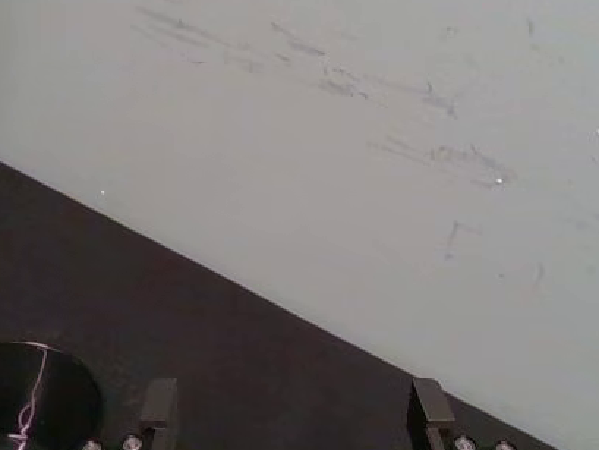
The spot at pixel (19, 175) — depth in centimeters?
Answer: 45.1 cm.
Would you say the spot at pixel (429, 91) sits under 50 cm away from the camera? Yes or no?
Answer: Yes.
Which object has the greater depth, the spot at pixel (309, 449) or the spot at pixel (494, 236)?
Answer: The spot at pixel (494, 236).
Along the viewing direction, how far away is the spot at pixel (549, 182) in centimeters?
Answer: 35.6 cm.
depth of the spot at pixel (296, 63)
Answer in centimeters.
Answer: 37.4 cm.
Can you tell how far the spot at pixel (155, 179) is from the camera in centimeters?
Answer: 43.0 cm.
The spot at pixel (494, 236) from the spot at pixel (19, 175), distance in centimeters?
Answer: 36.0 cm.
